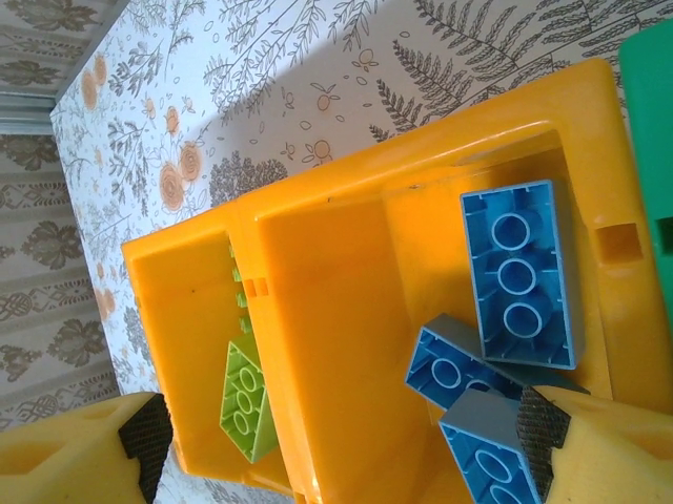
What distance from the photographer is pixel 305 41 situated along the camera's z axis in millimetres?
218

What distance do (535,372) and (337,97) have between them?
157mm

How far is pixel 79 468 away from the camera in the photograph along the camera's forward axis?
0.06 m

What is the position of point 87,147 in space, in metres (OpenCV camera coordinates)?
(-0.283, -0.117, 0.457)

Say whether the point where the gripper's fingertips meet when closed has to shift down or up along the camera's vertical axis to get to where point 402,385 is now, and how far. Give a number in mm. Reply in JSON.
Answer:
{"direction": "down", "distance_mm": 28}

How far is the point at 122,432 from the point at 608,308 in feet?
0.31

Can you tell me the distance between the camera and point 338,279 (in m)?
0.17

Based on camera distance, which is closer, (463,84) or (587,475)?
(587,475)

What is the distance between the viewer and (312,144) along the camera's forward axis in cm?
22.9

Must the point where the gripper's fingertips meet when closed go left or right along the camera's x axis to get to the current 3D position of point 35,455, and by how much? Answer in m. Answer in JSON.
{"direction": "left", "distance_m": 0.054}

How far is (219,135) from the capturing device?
286 millimetres

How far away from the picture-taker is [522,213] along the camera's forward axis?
0.14m

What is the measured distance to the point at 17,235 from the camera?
53.9 centimetres

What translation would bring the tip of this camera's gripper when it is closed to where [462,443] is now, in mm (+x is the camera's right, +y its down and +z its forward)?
(42, 32, 50)

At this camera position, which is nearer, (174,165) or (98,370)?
(174,165)

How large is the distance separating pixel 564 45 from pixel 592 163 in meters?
0.09

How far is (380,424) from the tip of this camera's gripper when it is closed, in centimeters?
9.8

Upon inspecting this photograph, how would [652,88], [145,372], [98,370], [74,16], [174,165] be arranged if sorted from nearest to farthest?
[652,88]
[174,165]
[74,16]
[145,372]
[98,370]

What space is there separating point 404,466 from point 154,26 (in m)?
0.35

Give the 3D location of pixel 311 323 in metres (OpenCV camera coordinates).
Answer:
(-0.011, 0.028, 0.161)

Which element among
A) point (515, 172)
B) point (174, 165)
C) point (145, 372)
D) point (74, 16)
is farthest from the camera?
point (145, 372)

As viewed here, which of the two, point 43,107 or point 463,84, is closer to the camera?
point 463,84

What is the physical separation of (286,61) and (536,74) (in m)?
0.14

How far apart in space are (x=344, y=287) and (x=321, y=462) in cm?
6.9

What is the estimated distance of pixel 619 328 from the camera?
8.0cm

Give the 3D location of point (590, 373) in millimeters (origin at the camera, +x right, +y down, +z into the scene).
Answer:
(95, 46, 153)

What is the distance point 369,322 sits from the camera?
18.3 centimetres
